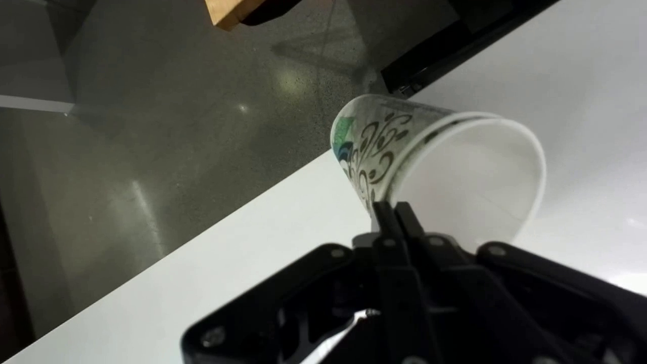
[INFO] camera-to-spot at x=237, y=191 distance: 5.3 ft
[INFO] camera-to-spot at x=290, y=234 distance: 1.2 ft
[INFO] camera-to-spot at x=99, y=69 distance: 7.0 ft
